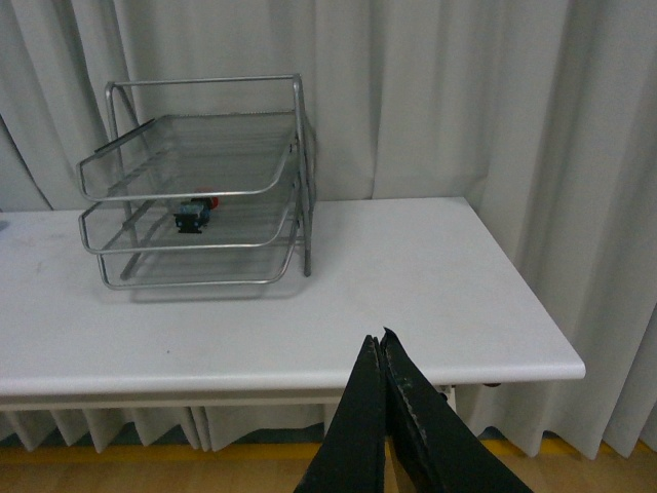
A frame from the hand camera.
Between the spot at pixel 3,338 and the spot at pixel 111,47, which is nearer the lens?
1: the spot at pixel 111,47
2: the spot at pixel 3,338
2
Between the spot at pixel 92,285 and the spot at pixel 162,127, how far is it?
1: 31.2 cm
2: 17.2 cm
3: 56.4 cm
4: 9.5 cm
1
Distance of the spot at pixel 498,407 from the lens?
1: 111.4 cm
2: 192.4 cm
1
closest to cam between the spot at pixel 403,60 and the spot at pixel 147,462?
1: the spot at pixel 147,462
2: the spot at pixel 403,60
2
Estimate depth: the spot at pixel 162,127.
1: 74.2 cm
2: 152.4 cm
1
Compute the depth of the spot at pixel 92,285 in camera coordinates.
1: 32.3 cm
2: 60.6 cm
2
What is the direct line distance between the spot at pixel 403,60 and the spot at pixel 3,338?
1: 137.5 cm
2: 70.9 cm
2
